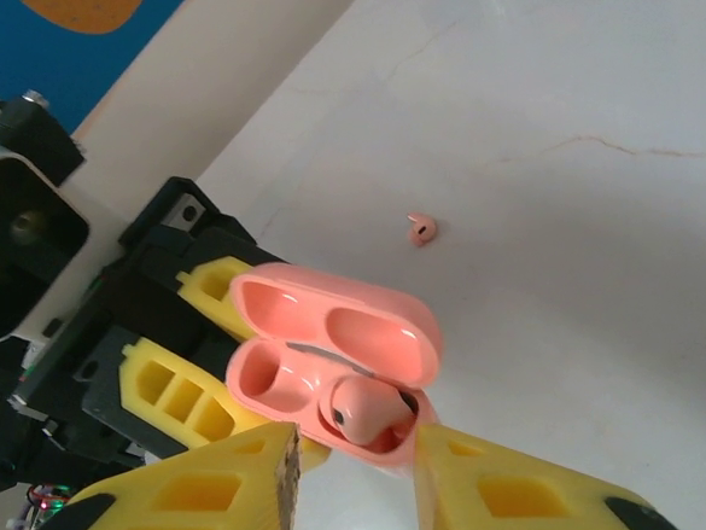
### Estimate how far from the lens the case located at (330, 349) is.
4.7 inches.

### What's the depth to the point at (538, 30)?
15.0 inches.

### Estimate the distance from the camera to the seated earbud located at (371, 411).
4.2 inches.

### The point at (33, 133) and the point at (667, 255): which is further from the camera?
The point at (667, 255).

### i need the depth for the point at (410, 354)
4.2 inches.

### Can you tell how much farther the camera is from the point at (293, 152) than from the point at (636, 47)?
7.4 inches.

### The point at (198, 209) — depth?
7.3 inches.

